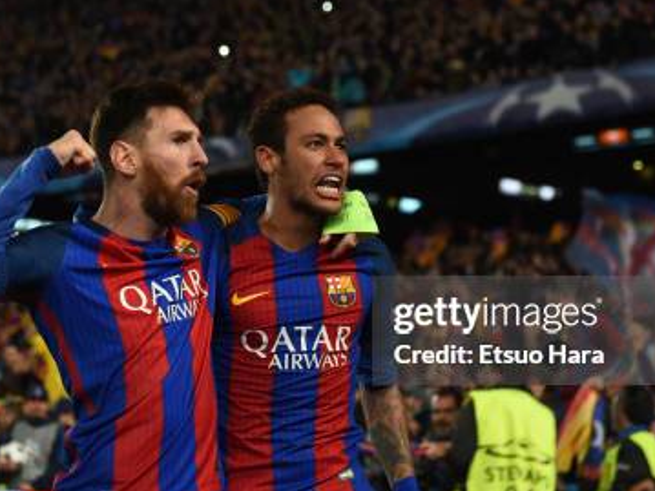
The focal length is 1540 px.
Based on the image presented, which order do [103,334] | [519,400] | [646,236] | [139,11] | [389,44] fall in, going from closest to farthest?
[103,334], [519,400], [646,236], [389,44], [139,11]

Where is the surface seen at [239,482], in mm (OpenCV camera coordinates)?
(-262, 708, 4610)

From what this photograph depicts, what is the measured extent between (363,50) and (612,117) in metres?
5.37

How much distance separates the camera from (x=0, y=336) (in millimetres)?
21838

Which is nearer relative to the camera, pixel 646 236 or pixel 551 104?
pixel 646 236

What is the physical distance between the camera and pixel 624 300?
38.8 feet

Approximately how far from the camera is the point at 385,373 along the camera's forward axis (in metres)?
5.01

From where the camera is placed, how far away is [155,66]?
1029 inches

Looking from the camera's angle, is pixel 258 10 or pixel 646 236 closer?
pixel 646 236

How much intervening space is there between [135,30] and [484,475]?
19884mm

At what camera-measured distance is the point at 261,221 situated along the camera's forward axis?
490 cm

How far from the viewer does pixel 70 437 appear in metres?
4.25

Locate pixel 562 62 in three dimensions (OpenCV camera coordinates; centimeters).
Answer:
(300, -232, 1968)

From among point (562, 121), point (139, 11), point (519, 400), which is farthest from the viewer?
point (139, 11)

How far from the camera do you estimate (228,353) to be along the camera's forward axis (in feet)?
15.4

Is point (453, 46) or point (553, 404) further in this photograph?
point (453, 46)

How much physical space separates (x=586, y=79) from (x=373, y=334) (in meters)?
14.8

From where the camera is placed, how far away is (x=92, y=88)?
87.2 feet

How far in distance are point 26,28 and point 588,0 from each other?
13247mm

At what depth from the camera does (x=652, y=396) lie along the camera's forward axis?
9.68m

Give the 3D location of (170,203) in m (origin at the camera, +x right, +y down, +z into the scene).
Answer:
(-0.43, -0.12, 4.24)

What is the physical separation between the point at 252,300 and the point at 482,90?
15907 millimetres

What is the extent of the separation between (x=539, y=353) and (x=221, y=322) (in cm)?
538
